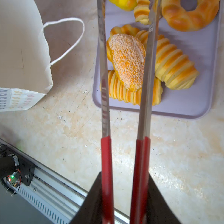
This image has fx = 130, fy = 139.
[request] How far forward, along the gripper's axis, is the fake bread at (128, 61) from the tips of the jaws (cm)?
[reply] I'd say 16.0 cm.
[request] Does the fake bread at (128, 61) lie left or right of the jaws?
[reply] Should be right.
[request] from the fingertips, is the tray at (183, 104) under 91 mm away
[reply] nope
